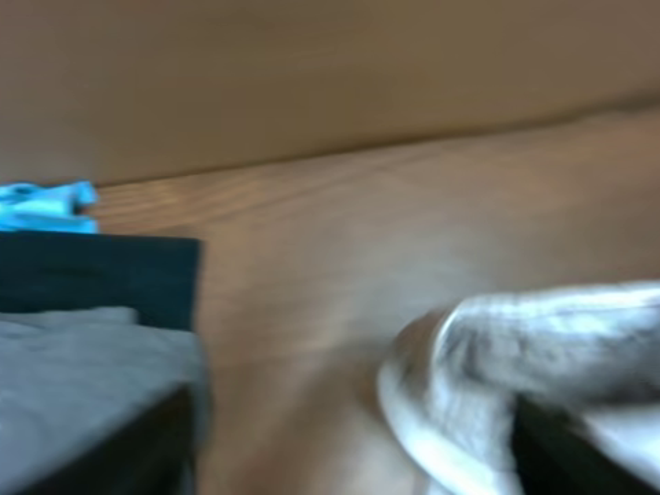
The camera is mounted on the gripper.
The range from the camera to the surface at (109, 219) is 39 cm.
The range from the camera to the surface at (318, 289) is 37 cm.
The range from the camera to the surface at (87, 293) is 35 cm.
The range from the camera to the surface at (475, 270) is 37 cm.
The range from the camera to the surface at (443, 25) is 26 cm.
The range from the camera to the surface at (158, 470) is 7 cm.
